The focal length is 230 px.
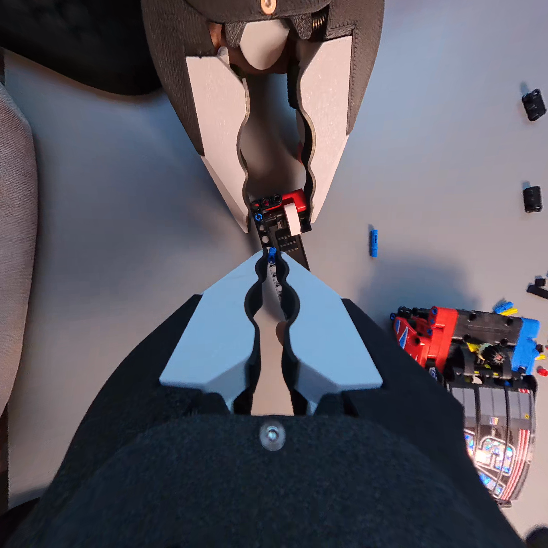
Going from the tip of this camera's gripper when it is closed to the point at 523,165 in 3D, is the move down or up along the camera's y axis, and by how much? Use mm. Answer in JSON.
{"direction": "up", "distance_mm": 83}

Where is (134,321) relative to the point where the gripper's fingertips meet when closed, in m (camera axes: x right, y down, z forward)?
(-0.115, 0.053, 0.037)

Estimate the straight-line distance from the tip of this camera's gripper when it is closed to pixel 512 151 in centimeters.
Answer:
23.7

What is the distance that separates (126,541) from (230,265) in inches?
6.45

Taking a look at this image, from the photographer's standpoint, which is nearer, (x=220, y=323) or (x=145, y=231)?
(x=220, y=323)

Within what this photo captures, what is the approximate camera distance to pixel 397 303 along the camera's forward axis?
21.3cm

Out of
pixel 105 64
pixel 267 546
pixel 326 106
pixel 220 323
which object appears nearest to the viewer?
pixel 267 546

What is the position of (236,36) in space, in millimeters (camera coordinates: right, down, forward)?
(-16, -99, 96)

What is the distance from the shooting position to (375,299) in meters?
0.211

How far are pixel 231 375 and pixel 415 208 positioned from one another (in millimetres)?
211

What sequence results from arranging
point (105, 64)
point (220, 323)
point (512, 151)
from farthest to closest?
point (512, 151)
point (105, 64)
point (220, 323)

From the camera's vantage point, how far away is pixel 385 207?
0.199 meters

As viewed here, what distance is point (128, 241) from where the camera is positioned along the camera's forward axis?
0.181 m

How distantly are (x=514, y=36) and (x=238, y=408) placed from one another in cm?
39.2

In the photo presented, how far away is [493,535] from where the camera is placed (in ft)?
0.132

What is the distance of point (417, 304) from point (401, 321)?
0.051m

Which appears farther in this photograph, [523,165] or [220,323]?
[523,165]

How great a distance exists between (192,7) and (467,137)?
0.227 m

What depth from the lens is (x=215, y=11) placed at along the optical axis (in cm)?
8.8

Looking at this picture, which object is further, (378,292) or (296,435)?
(378,292)

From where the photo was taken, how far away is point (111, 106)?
16.6 cm

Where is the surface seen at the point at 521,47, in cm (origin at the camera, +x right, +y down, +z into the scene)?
(20.7, -18.9, 19.2)

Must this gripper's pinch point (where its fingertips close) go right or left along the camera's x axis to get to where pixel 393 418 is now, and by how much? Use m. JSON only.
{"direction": "right", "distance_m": 0.029}

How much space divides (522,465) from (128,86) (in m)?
0.385

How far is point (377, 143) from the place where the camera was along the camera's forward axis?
7.51 inches

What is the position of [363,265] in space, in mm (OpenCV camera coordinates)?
(80, -7, 205)

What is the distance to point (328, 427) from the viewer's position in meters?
0.051
